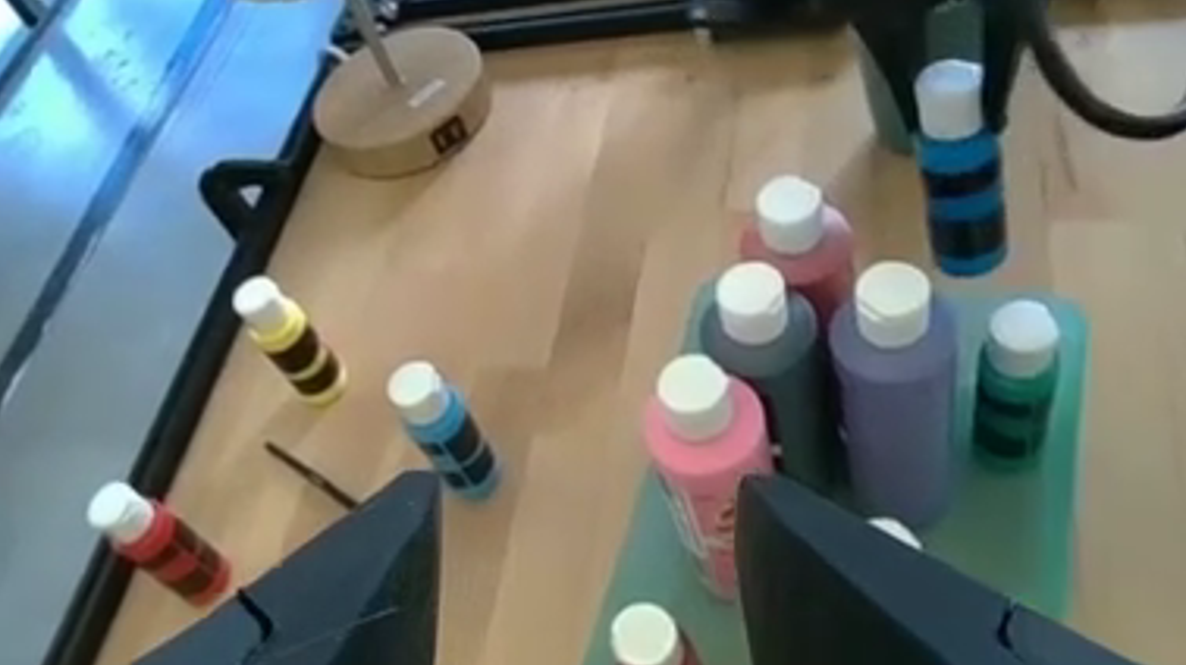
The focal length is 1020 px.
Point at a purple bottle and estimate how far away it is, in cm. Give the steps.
Position in the image: (898, 327)
Opposite edges: (843, 403), (955, 389)
Size in the image = sqrt((955 - 843)^2 + (403 - 389)^2) = 113 px
Real size ≈ 4.4 cm
Distance from the camera = focal length * real size / size in the image = 1020 * 4.4 / 113 = 39.7 cm
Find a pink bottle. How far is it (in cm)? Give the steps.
Position in the image: (704, 418)
Opposite edges: (665, 491), (770, 456)
Size in the image = sqrt((770 - 665)^2 + (491 - 456)^2) = 111 px
Real size ≈ 4.4 cm
Distance from the camera = focal length * real size / size in the image = 1020 * 4.4 / 111 = 40.4 cm
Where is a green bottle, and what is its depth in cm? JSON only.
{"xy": [1024, 334], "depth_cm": 43.1}
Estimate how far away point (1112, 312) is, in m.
0.53
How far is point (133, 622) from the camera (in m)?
0.61
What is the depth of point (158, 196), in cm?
232.8
